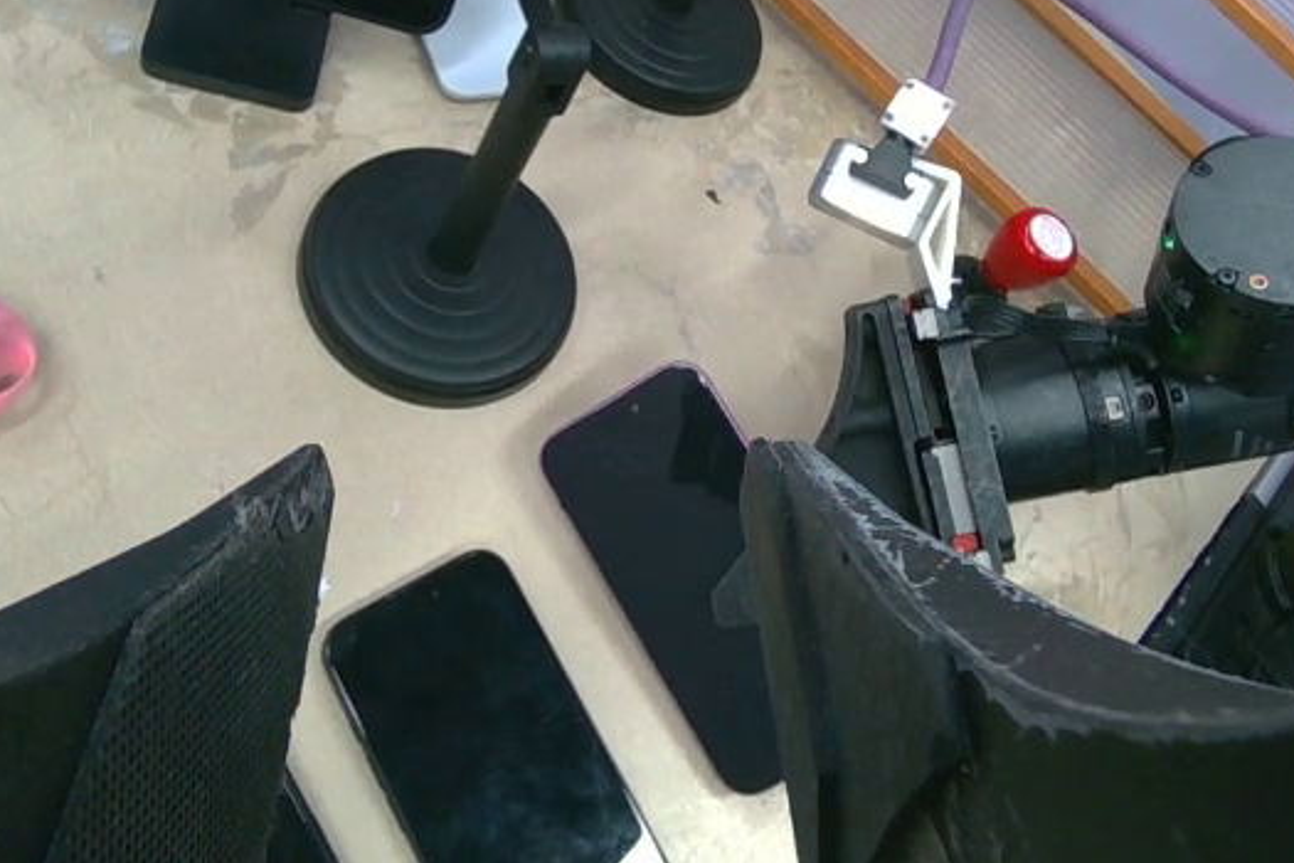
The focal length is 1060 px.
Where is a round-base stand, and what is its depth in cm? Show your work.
Location: (442, 336)
Edge pixels: (311, 215), (561, 345)
Size in the image = sqrt((561 - 311)^2 + (345 - 215)^2) = 282 px
Real size ≈ 10.9 cm
Distance from the camera = focal length * real size / size in the image = 1060 * 10.9 / 282 = 41.0 cm
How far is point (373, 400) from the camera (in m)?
0.398
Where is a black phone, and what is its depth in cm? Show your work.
Location: (501, 780)
Edge pixels: (391, 799), (578, 700)
Size in the image = sqrt((578 - 391)^2 + (799 - 700)^2) = 212 px
Real size ≈ 6.9 cm
Distance from the camera = focal length * real size / size in the image = 1060 * 6.9 / 212 = 34.5 cm
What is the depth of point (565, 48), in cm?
31.0
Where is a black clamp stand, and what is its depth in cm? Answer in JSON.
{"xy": [435, 250], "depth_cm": 41.0}
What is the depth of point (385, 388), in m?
0.399
